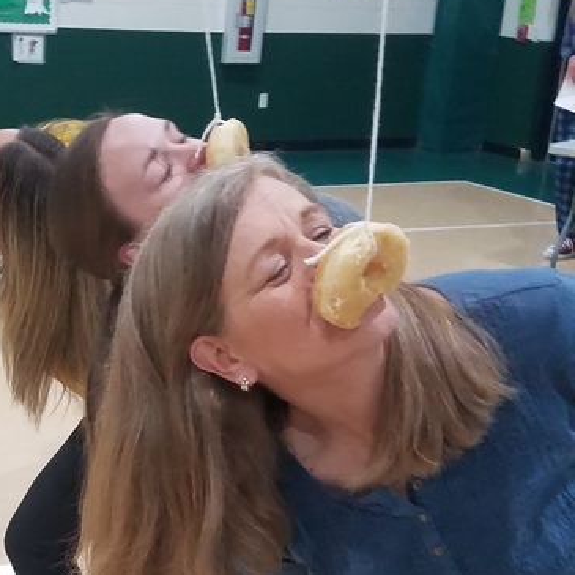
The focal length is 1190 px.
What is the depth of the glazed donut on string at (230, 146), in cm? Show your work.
Endpoints: (227, 119), (227, 165)
Actual size ≈ 5.8 cm
Size in the image = 165 − 119 = 46 px
Distance = focal length × actual size / size in the image = 1190 × 5.8 / 46 = 150.0 cm
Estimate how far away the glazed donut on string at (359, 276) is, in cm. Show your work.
Endpoints: (400, 228), (316, 313)
Actual size ≈ 10.4 cm
Size in the image = √((400 − 316)² + (313 − 228)²) = 120 px
Distance = focal length × actual size / size in the image = 1190 × 10.4 / 120 = 103.1 cm
